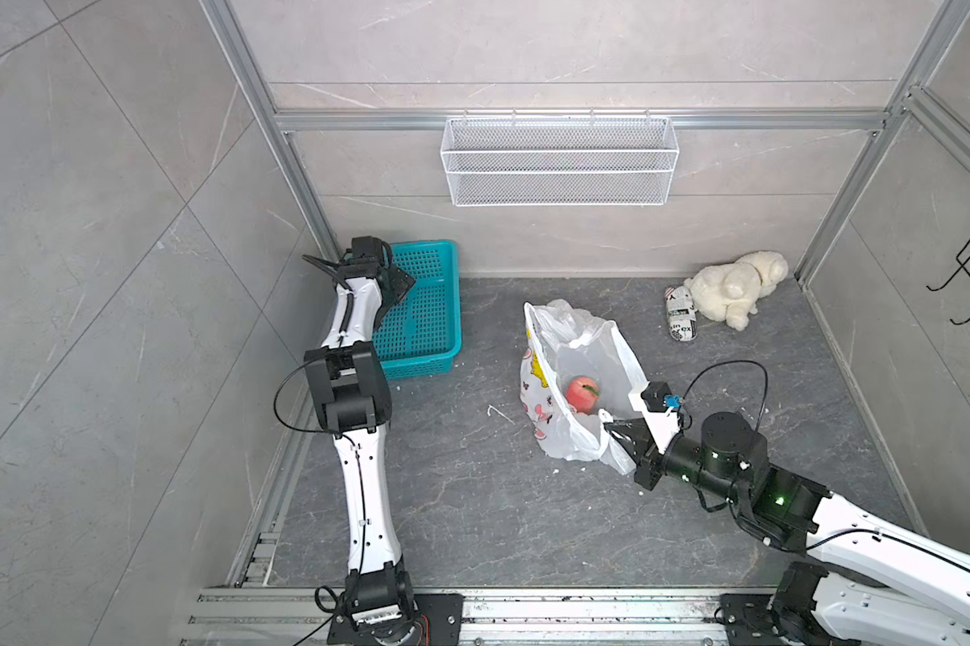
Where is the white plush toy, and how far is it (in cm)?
(726, 292), 106.0 cm
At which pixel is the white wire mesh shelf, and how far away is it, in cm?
(619, 149), 93.8 cm
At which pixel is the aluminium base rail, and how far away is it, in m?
(228, 640), 0.744 m
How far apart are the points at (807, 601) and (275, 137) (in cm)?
117.5
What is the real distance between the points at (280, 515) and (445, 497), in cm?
30.3
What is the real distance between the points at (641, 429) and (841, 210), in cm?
80.0
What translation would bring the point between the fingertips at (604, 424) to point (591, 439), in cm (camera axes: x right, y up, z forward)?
-1.6, -3.0, 2.8
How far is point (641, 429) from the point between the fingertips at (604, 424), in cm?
9.5
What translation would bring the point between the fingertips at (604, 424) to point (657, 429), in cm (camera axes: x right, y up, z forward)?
6.0, 1.3, -9.0
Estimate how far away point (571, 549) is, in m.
0.824
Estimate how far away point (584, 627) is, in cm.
75.7
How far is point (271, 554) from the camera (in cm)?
82.3
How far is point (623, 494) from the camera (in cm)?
88.4
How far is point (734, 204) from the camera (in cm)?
110.5
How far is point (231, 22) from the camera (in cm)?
79.7
